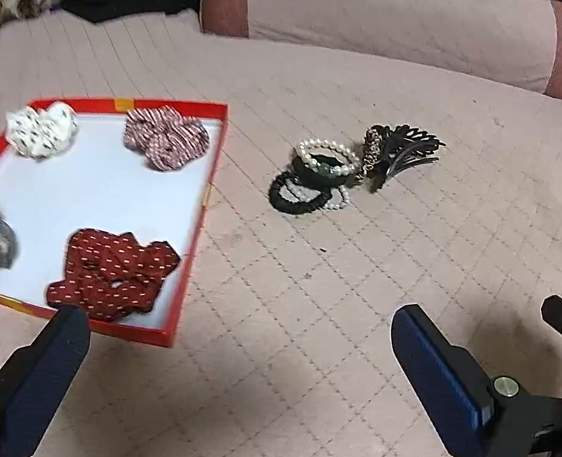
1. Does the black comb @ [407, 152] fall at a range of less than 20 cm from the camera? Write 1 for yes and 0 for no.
0
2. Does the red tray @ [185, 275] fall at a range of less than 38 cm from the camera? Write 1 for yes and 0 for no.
1
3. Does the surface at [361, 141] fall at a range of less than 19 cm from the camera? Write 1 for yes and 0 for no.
0
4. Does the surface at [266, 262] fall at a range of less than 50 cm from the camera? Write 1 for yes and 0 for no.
1
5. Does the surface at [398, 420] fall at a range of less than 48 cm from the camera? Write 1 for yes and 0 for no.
1
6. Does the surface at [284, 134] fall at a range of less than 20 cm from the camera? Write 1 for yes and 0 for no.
0
